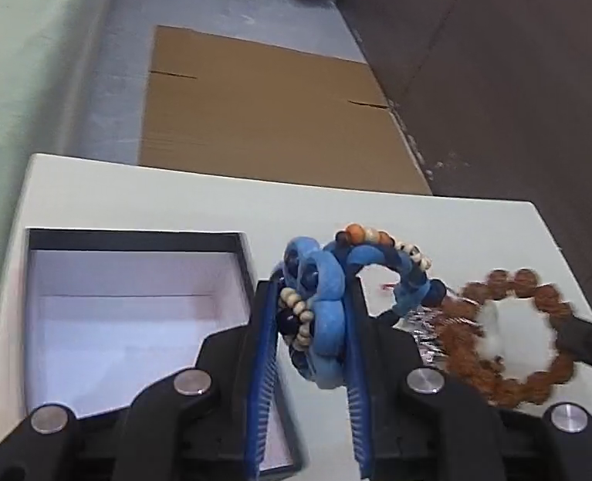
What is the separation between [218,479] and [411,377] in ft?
0.12

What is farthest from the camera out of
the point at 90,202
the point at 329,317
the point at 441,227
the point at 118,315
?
the point at 441,227

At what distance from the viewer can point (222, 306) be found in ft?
0.83

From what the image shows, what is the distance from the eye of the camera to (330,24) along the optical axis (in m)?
1.59

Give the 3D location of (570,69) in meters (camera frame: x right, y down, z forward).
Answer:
(0.520, -0.306, 0.746)

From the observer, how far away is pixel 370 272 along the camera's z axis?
12.88 inches

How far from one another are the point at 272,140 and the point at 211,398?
3.438 ft

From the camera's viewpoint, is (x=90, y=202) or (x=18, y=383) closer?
(x=18, y=383)

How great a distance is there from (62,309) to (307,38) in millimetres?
1427

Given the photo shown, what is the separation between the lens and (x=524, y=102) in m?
0.87

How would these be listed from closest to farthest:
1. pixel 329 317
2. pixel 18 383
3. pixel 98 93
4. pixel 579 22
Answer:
pixel 329 317
pixel 18 383
pixel 579 22
pixel 98 93

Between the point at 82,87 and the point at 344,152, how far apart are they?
2.200 feet

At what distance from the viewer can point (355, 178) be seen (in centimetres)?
110.1

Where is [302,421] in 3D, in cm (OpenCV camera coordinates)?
(0.3, 9.9, 24.7)

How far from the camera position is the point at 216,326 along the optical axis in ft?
0.86

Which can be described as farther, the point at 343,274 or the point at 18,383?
the point at 18,383

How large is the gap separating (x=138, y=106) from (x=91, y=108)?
0.11 m

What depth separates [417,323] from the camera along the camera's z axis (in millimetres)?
297

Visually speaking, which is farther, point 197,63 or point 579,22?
point 197,63

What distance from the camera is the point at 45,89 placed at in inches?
14.39

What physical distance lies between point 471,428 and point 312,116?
3.891 feet

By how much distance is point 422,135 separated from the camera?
119.9 centimetres

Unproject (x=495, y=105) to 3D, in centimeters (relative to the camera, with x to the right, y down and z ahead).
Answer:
(44.0, -28.6, 94.5)
